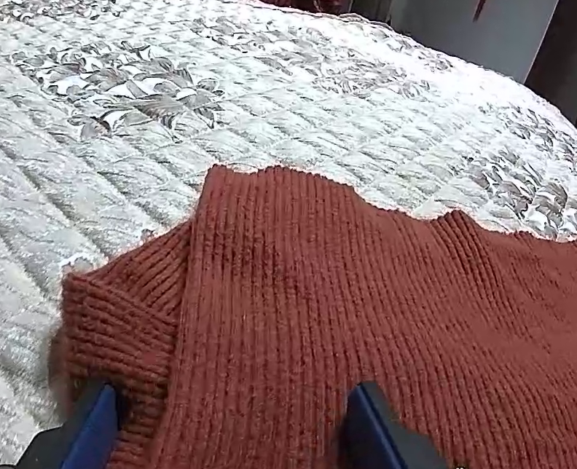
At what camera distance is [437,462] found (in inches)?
3.29

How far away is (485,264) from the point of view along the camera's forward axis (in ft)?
0.661

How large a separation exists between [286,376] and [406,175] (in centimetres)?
19.1

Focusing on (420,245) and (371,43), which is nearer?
(420,245)

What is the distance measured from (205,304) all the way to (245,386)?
0.031m

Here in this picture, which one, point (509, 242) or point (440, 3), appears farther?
point (440, 3)

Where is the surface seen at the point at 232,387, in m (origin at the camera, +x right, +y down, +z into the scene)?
(-0.015, 0.042, 0.118)

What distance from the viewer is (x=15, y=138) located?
0.210 metres

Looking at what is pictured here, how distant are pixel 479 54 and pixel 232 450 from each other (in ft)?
9.424

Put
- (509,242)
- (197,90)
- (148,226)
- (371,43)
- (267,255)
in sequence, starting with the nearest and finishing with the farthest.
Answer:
1. (267,255)
2. (148,226)
3. (509,242)
4. (197,90)
5. (371,43)

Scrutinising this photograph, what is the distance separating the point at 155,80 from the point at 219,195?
16.7cm

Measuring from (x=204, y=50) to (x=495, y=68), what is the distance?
251.2 centimetres

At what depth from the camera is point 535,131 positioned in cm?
48.3

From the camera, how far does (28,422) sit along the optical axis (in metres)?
0.108

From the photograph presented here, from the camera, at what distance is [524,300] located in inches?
7.60

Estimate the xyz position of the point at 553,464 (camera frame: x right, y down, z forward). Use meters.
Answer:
(0.092, 0.073, 0.117)

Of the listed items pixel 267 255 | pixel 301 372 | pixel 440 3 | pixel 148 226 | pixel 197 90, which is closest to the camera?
pixel 301 372

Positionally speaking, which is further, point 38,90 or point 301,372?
point 38,90

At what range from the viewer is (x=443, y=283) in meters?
0.186

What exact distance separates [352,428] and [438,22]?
3278 mm

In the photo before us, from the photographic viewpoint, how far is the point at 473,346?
0.157 metres

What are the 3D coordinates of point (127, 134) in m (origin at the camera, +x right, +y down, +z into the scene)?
(-0.089, -0.058, 0.238)

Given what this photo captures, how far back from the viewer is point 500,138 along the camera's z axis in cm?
41.0
